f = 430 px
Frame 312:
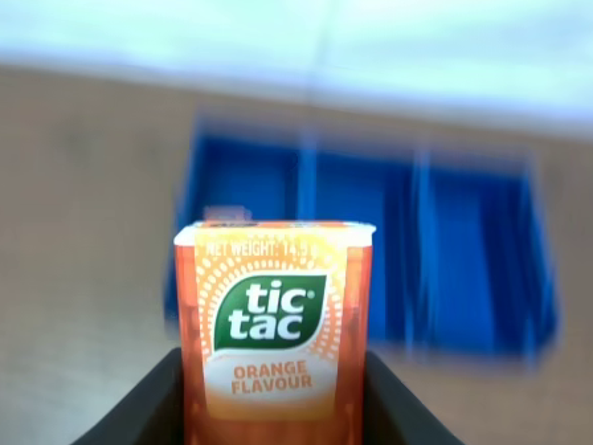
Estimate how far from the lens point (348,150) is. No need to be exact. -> 38 cm, roughly.
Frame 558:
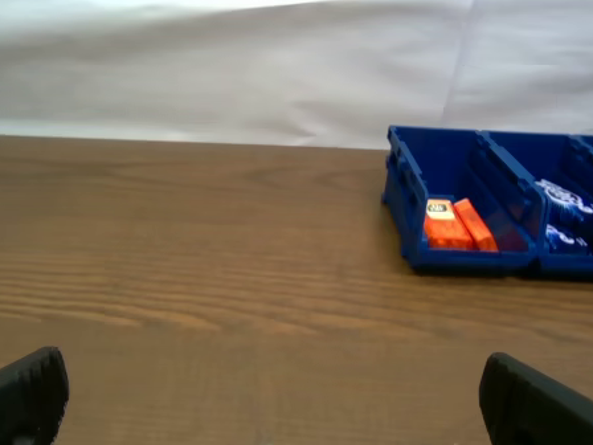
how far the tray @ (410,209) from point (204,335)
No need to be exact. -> Around 21 cm, point to point.
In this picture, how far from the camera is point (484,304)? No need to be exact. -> 36 cm or so.
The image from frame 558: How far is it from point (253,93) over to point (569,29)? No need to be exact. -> The distance is about 38 cm.
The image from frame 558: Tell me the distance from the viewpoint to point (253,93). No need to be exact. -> Approximately 55 cm.
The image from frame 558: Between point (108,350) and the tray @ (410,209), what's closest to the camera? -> That's point (108,350).
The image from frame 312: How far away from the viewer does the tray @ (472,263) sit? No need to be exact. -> It's about 42 cm away.
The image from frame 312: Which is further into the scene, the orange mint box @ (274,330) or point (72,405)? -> My answer is point (72,405).
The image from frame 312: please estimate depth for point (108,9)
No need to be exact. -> It's roughly 37 cm from the lens.
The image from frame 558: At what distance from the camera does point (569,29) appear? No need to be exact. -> That's 52 cm.
